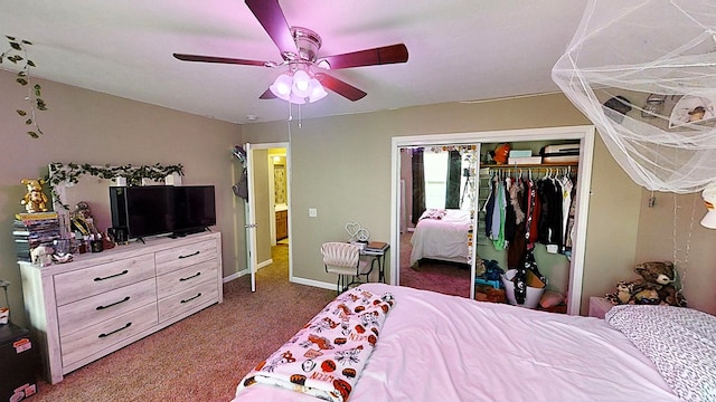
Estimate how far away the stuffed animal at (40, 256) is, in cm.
197.3
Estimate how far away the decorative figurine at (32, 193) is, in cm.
210.2
